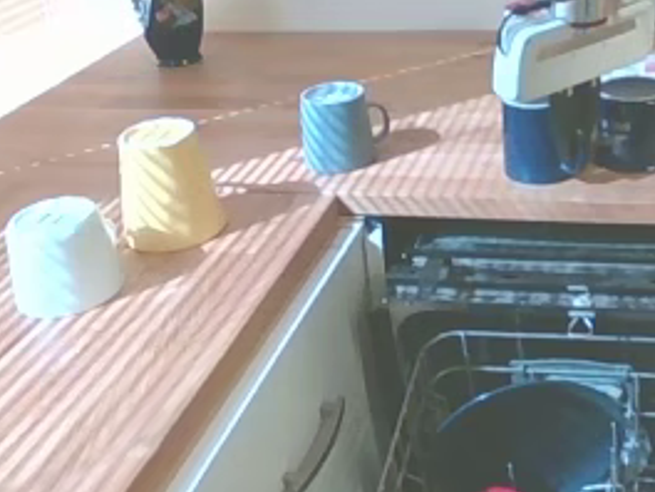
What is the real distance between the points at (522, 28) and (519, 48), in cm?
2.0
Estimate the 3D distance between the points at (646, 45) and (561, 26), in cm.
13.4
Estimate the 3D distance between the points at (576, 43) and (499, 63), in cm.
8.7
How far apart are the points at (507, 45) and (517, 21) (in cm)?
2.6
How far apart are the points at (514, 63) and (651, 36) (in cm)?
18.8
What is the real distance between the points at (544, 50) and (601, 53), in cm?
8.0
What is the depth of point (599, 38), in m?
1.01
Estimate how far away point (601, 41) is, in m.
1.01
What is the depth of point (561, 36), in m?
0.98
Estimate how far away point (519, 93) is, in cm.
96.7
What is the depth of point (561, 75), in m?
0.99
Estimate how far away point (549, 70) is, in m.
0.98
